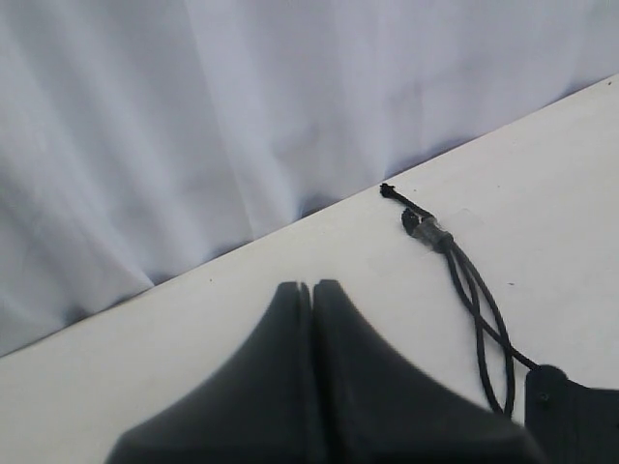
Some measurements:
### Please tell me whether the spot at pixel (258, 371) or the spot at pixel (286, 227) is farther from the camera.
a) the spot at pixel (258, 371) b) the spot at pixel (286, 227)
b

### Please tell me whether the spot at pixel (583, 109) or the spot at pixel (72, 281) is farther from the camera.
a) the spot at pixel (583, 109) b) the spot at pixel (72, 281)
a

### Please tell me whether the spot at pixel (235, 366) or the spot at pixel (227, 433) is farther from the camera.
a) the spot at pixel (227, 433) b) the spot at pixel (235, 366)
b

### What's the as-the-crow-flies distance from the spot at pixel (235, 366) to the spot at pixel (258, 371)? In metres, please.
0.005 m

### what depth is the spot at pixel (63, 207) at
a) 0.744 m b) 0.441 m c) 0.155 m d) 0.261 m
b

### If you stretched a string from the spot at pixel (227, 433) straight to the spot at pixel (286, 227), how long would it be?
a) 0.328 m b) 0.551 m
b

### How far does the spot at pixel (72, 281) sit from the spot at pixel (63, 207)?
a) 0.201 m b) 0.105 m
b

